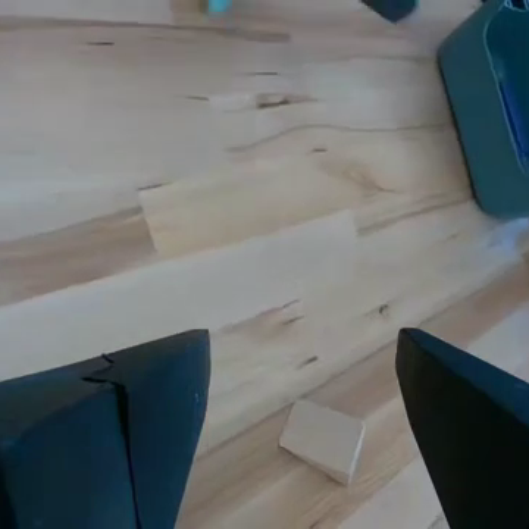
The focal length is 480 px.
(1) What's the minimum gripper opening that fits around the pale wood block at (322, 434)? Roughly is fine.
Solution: 4 cm
